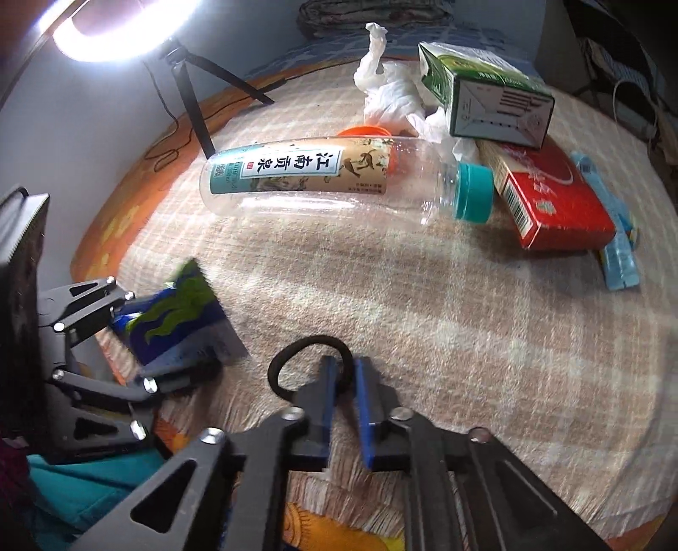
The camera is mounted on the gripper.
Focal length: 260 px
Is the crumpled white plastic bag at [390, 93] nearer the camera than the point at [513, 147] is?
Answer: No
Estimate how far from the lens the green carton at [487, 98] is. I need it in m. Number only.
Answer: 0.090
How far would I have to move to get from the point at [481, 327] to the point at [474, 283] in a straight line? I need it in m. Number only.
Answer: 0.024
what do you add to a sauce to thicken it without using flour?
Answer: a cornstarch slurry
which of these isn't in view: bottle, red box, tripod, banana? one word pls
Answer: Banana
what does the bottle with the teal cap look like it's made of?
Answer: clear plastic
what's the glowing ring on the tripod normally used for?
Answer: It gives even lighting, usually for photos or video.
